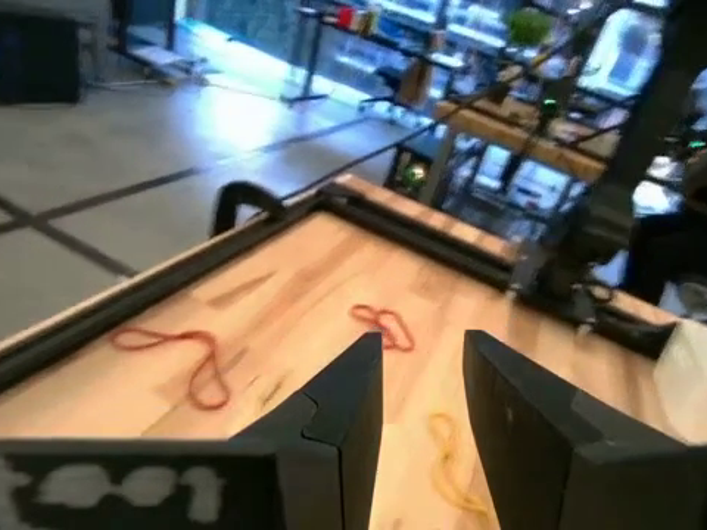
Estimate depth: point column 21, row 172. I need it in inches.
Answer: 92.0 inches
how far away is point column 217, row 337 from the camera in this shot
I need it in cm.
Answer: 44.9 centimetres
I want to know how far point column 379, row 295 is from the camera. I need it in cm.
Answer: 58.2 centimetres
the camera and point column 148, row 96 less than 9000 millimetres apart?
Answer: yes
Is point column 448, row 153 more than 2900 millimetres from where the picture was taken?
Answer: no
